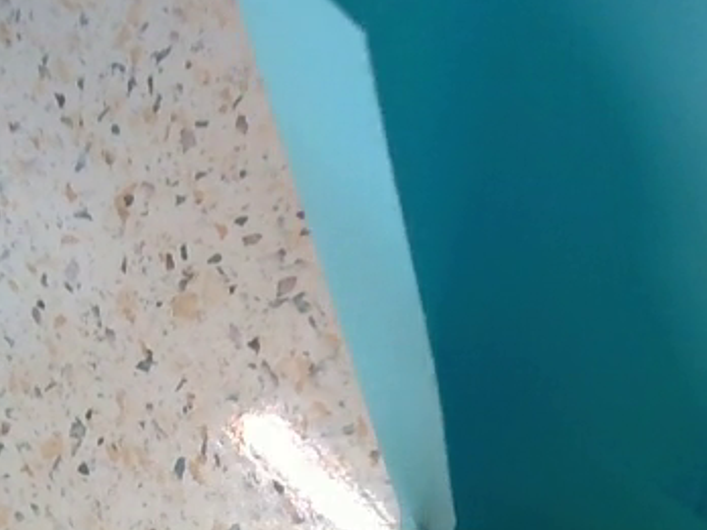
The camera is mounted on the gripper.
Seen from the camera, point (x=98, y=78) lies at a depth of 13.4 centimetres.
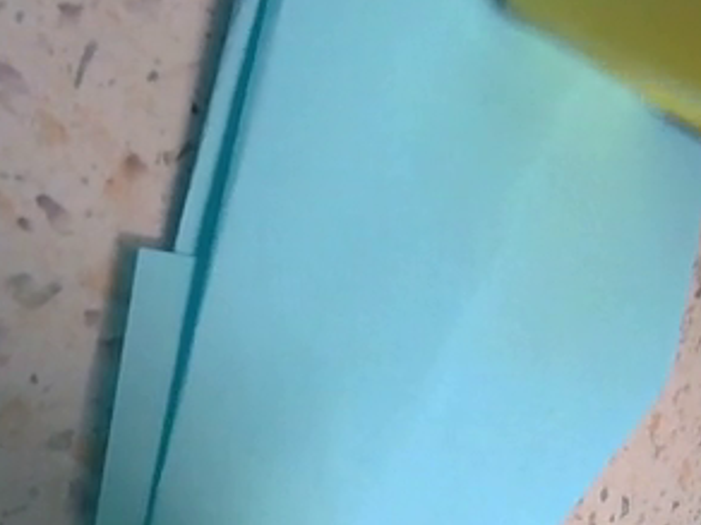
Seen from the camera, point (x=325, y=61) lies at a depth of 9.0 centimetres.
